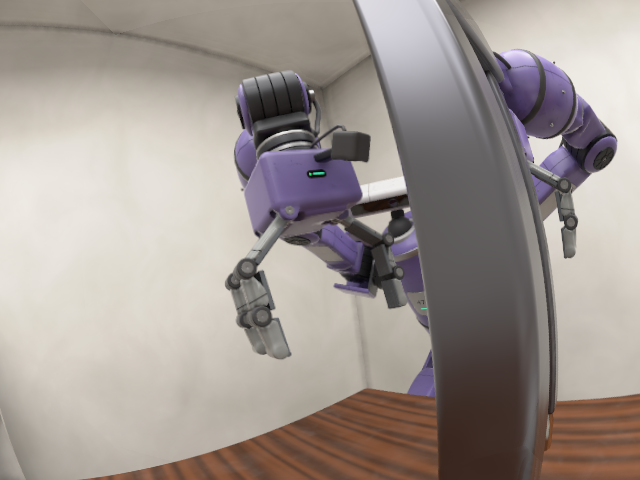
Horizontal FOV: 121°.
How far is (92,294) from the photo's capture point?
3.155ft

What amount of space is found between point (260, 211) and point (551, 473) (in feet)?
1.41

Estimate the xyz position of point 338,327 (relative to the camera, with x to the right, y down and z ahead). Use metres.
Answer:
(0.112, 0.529, 1.779)

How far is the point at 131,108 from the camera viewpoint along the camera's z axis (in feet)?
3.89

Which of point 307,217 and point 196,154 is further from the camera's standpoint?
point 196,154

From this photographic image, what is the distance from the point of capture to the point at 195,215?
1.34 metres

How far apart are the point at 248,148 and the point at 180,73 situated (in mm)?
1483

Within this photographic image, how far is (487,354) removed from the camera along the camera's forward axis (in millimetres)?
88

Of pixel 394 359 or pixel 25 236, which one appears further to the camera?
pixel 394 359

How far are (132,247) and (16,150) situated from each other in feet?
2.39

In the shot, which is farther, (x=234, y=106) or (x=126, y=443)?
(x=234, y=106)

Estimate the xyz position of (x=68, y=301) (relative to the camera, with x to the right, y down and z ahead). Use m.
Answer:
(-0.987, 0.241, 0.886)

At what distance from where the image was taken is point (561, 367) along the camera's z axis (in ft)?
3.17

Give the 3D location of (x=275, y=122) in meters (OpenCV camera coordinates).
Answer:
(-0.043, -0.114, 0.277)

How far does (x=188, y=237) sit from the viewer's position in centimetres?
129.7

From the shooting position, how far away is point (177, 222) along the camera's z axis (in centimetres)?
127.4

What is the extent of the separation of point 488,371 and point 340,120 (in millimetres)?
2114

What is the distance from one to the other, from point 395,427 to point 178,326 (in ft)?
3.46

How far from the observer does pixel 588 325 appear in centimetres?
89.4

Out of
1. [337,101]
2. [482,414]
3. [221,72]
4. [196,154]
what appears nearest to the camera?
[482,414]

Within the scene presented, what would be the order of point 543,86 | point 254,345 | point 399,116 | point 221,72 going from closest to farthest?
point 399,116
point 254,345
point 543,86
point 221,72

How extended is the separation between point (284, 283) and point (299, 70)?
1.44 metres

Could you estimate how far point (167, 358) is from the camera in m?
1.11
